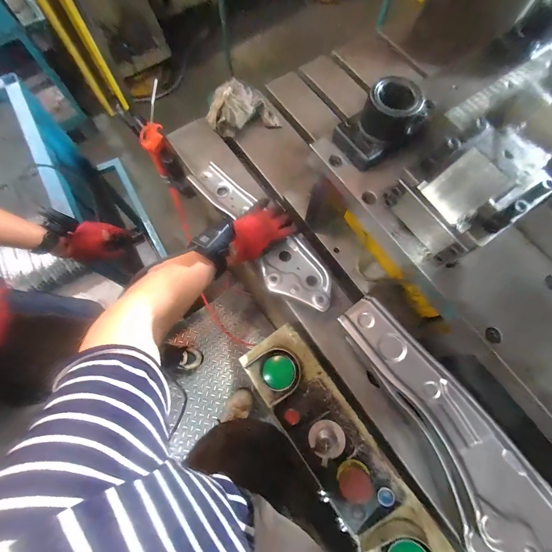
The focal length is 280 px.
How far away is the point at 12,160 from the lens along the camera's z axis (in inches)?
41.37

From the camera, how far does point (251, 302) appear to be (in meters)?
1.372

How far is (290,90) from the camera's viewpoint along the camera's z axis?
740mm

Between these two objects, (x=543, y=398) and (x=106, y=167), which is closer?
(x=543, y=398)

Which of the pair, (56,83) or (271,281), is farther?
(56,83)

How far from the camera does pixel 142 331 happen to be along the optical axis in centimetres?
30.0

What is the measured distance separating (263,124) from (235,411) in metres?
1.075

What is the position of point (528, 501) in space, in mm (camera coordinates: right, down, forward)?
(349, 312, 384)

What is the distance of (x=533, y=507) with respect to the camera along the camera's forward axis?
38.2 centimetres

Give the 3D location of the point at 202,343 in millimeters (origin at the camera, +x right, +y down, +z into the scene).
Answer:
(-343, 316, 1302)

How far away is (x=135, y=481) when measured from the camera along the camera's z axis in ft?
0.550

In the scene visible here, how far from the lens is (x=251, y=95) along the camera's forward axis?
0.702 m

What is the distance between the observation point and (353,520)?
51.7 centimetres

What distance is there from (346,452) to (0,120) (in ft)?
4.657

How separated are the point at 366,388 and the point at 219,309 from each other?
94.0 cm

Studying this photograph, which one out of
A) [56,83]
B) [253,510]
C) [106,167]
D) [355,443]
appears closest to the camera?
[253,510]

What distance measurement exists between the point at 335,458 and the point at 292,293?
32.2cm

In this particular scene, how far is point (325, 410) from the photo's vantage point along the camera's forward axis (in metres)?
0.552

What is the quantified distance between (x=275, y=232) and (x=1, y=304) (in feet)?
1.390

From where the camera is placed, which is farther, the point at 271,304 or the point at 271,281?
the point at 271,304

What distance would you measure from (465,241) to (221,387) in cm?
117.8

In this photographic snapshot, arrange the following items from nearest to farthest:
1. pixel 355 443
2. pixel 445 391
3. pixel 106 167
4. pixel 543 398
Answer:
pixel 543 398 → pixel 445 391 → pixel 355 443 → pixel 106 167

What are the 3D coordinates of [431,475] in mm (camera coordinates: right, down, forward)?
(277, 357, 497)
